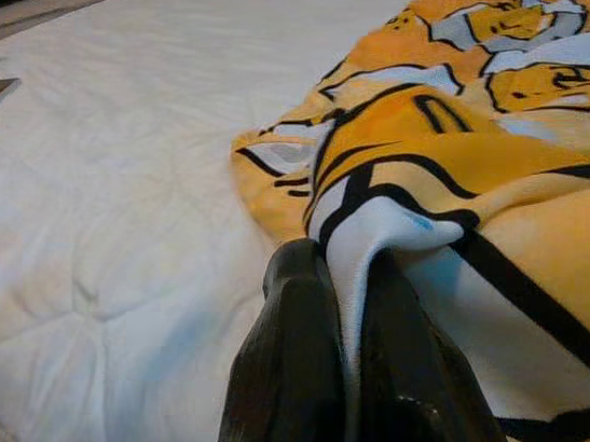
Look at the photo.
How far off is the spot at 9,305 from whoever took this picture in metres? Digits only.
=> 0.33
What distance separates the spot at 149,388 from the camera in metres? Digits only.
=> 0.25
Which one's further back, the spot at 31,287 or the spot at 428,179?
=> spot at 31,287
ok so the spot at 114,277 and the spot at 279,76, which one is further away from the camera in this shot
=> spot at 279,76
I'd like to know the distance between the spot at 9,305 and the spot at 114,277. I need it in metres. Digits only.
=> 0.09
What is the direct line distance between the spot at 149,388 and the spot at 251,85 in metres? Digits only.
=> 0.39
